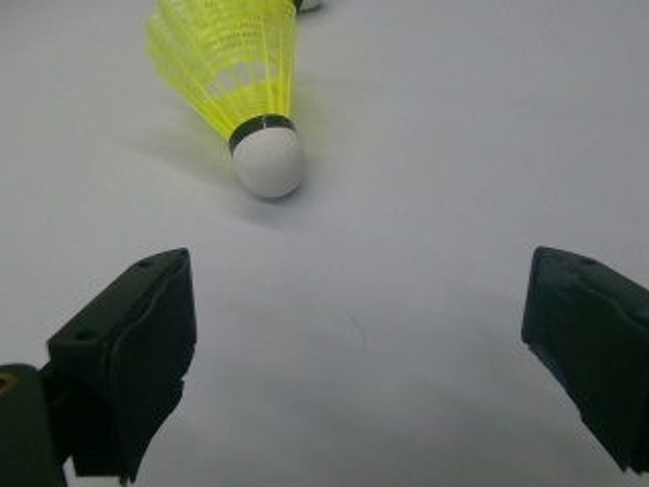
Distance of the white-corked shuttlecock @ (238,70) from camera < 30 cm? Reply YES or NO.
Answer:
YES
Compare the depth of the point at (394,177) and the point at (627,412). Which is farther?
Answer:
The point at (394,177) is deeper.
Estimate, in the real 3D scene, the distance from the point at (159,118) to the white-corked shuttlecock @ (238,70).
Answer:
Roughly 6.9 cm in a straight line.
Quick check: how far is the point at (552,279) from the point at (317,102)?
Answer:
I get 15.2 cm.
Estimate the camera's range to the point at (284,451).
Answer:
Roughly 11.3 cm.
the depth at the point at (552,279)?
Answer:
About 8.4 cm from the camera.
How far is the point at (159,118) from me, looking through this camera?
Answer:
Estimated at 21.0 cm.
